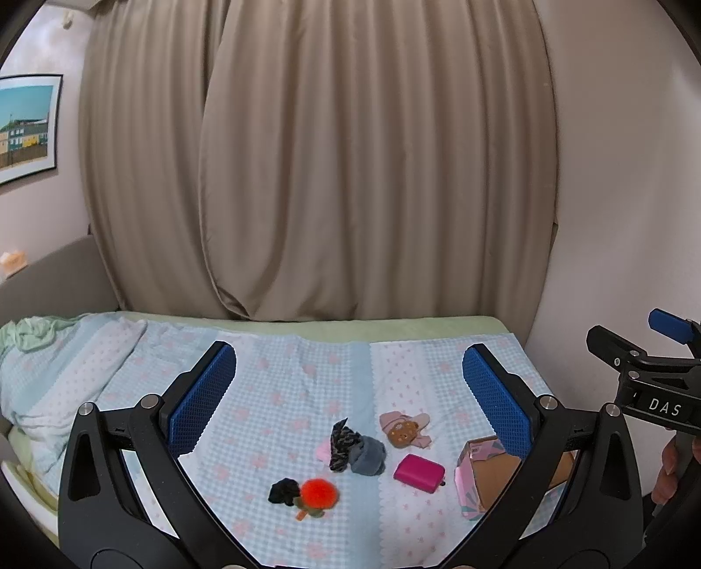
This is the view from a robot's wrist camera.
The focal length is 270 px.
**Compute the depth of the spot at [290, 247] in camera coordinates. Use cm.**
88.8

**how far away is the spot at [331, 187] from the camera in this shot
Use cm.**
80.9

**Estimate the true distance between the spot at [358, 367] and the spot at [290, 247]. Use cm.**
45.1

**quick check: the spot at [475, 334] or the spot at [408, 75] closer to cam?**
spot at [408, 75]

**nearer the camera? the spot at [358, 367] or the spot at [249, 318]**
spot at [358, 367]

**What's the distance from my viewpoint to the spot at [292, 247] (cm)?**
89.0

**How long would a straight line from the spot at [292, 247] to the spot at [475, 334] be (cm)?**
74.4

